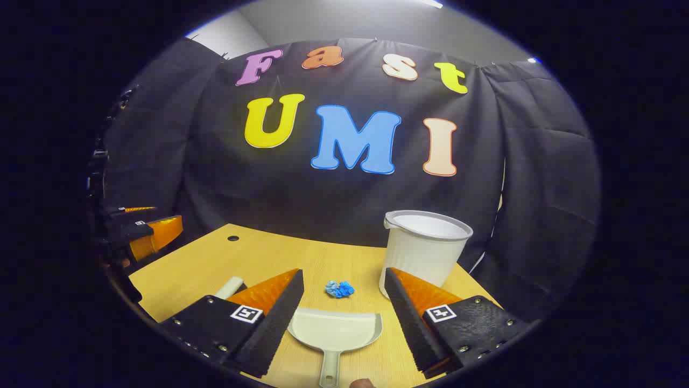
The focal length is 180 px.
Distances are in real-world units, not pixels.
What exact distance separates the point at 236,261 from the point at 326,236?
0.328 m

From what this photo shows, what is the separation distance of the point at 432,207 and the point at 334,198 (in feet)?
1.153

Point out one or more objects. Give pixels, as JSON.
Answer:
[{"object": "white dustpan", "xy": [335, 332]}]

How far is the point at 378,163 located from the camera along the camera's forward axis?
1.744 ft

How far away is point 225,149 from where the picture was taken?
53.0 cm

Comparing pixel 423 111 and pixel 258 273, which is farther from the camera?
pixel 423 111

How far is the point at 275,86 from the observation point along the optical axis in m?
0.462

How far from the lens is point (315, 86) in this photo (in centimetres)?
46.6

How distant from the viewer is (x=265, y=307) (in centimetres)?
7.4

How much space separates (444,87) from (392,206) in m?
0.570

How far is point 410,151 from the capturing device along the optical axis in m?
0.518

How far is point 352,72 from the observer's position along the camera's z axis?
44.5 centimetres

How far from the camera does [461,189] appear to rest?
0.542m

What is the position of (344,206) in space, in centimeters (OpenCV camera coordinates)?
(-0.2, 3.0, 57.5)

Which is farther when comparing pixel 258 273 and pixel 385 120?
pixel 385 120

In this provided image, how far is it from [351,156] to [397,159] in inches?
5.86

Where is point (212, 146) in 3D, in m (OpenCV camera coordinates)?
(-0.548, -0.241, 0.525)
